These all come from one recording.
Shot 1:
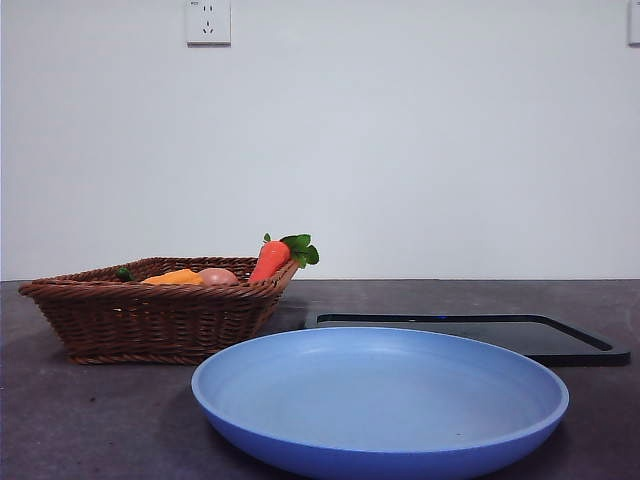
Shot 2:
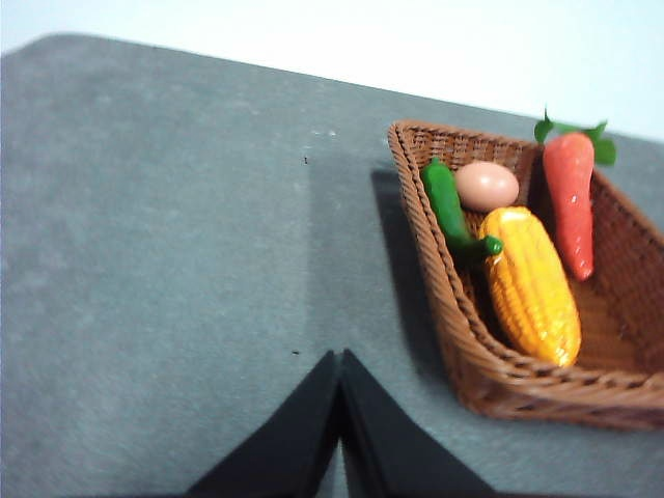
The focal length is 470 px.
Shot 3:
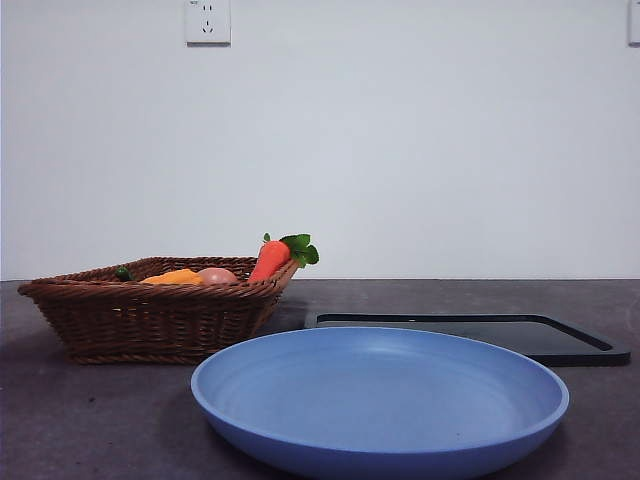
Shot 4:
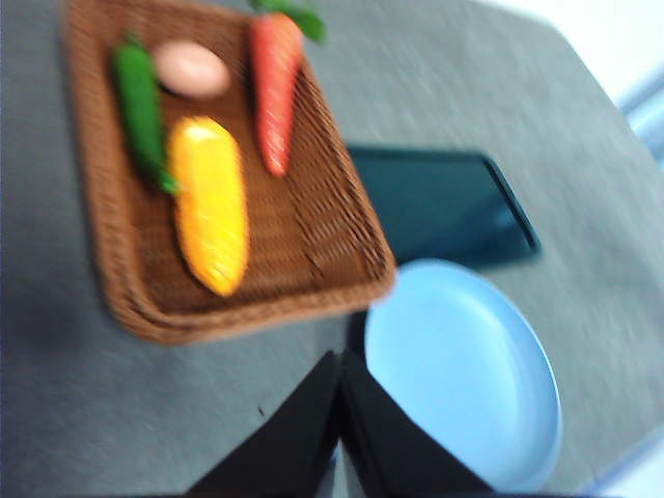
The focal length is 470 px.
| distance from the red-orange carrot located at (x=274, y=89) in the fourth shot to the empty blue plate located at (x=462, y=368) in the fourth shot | 29.8 centimeters |
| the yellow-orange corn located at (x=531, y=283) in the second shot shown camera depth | 28.0 centimeters |
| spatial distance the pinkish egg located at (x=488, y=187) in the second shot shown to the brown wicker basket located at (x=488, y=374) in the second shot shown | 24.1 centimeters |
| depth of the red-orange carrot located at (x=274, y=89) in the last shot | 41.4 centimeters |
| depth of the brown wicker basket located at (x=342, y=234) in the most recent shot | 37.9 centimeters |
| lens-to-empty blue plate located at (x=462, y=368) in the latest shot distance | 42.1 centimeters |
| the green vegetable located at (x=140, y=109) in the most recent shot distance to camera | 35.4 centimeters |
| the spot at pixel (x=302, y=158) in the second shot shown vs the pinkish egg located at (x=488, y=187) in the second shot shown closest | the pinkish egg located at (x=488, y=187) in the second shot shown |
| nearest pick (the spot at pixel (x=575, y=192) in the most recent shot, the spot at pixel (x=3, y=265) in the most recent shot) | the spot at pixel (x=3, y=265) in the most recent shot |
